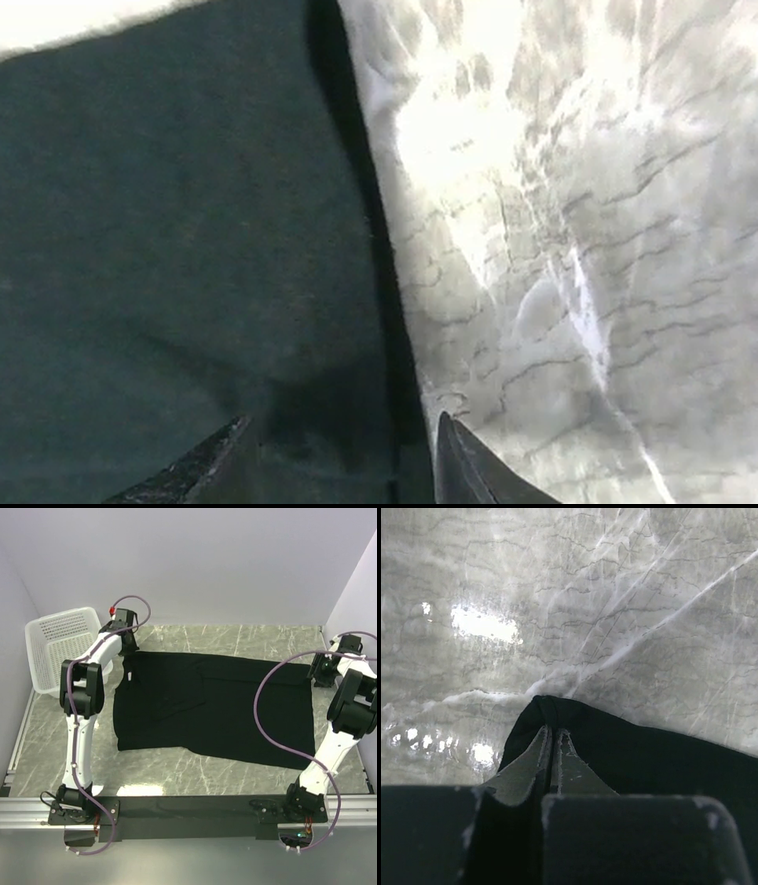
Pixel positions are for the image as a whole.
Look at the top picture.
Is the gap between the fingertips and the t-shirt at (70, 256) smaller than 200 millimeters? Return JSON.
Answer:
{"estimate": true}
